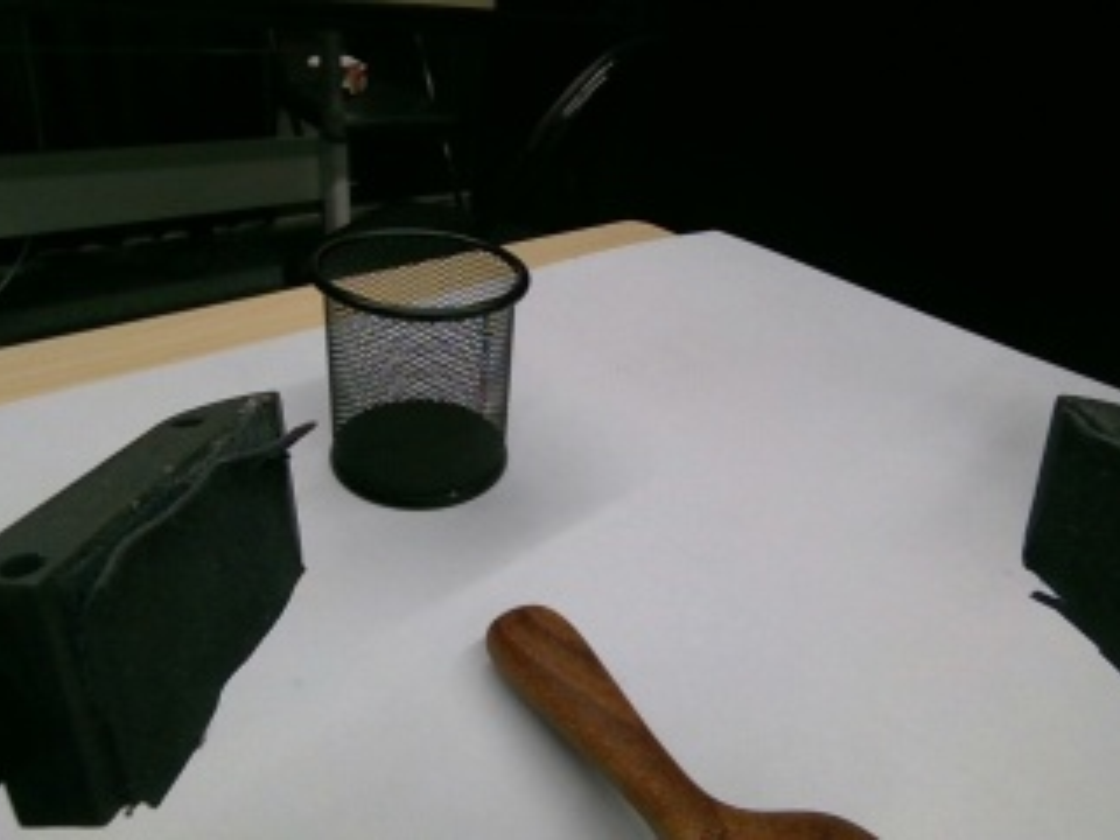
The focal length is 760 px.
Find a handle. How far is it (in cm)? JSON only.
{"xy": [544, 656], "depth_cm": 25.0}
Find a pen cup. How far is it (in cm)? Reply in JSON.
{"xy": [425, 288], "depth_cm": 35.8}
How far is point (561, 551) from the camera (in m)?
0.329
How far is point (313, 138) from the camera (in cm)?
168.7
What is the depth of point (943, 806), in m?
0.250
